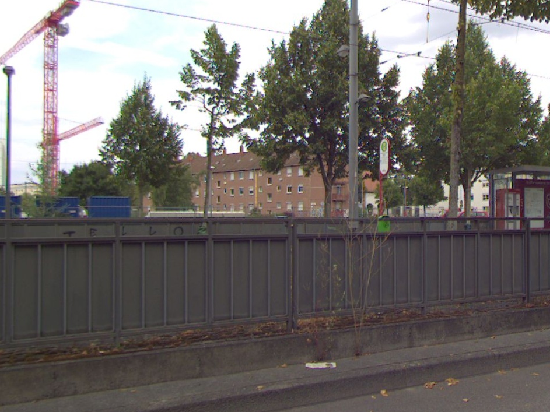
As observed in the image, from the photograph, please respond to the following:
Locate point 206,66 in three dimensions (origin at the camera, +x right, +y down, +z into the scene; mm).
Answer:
(-1901, -3877, 17111)

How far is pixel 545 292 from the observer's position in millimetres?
6351

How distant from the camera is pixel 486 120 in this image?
19.8 metres

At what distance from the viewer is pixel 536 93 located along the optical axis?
109 ft

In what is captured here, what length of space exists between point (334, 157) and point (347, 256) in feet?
88.5

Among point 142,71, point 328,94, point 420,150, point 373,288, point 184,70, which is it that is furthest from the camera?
point 420,150

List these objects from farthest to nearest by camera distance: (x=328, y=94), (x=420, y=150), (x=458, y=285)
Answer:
(x=420, y=150)
(x=328, y=94)
(x=458, y=285)

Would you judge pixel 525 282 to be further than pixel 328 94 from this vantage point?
No

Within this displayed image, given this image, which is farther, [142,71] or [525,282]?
[142,71]

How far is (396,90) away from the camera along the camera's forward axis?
107 ft

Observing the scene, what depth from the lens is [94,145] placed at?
28.3 m

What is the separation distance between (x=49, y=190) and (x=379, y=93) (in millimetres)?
20476

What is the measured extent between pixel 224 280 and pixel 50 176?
116ft

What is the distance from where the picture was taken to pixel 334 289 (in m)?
5.19

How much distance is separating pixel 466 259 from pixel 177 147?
24.5m

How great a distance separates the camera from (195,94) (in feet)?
55.9

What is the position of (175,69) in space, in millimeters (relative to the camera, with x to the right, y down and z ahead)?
(-2721, -3710, 16838)

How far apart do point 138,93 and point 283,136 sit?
24.2 feet

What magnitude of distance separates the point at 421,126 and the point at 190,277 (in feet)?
101

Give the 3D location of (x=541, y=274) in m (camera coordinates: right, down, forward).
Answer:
(3.09, 0.77, 6.30)

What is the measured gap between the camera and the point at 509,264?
19.8 feet

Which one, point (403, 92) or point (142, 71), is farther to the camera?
point (403, 92)

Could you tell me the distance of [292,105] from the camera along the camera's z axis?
1135 inches
